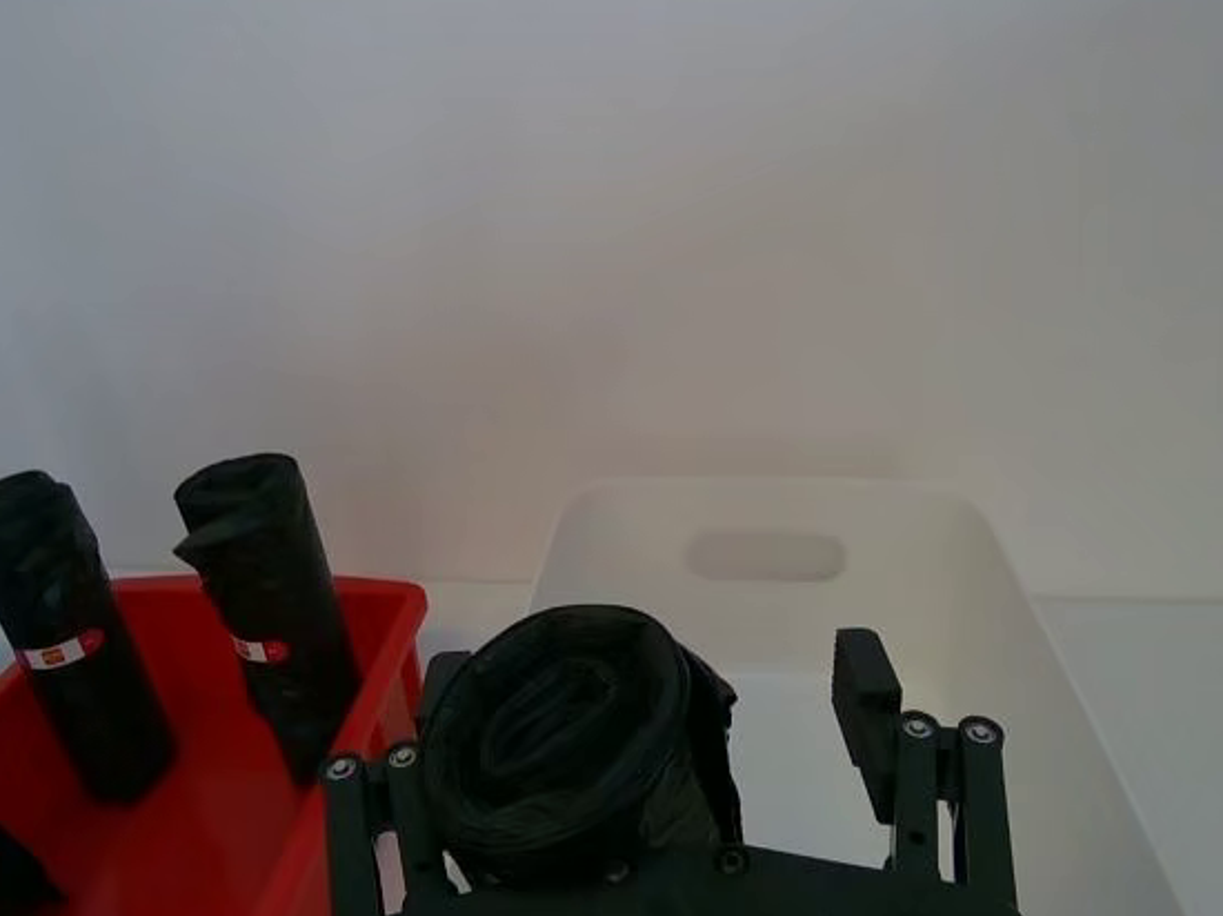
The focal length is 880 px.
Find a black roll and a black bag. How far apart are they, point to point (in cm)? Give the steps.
Black roll: at (577, 737), depth: about 13.1 cm
Black bag: at (23, 528), depth: about 34.2 cm
Difference in the image plane: about 23.2 cm
Depth difference = 34.2 - 13.1 = 21.1 cm
Distance = sqrt(difference in the image plane^2 + depth difference^2) = sqrt(23.2^2 + 21.1^2) = 31.4 cm
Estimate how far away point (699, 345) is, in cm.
45.8
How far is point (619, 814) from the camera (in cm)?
11.8
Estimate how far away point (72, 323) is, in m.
0.492
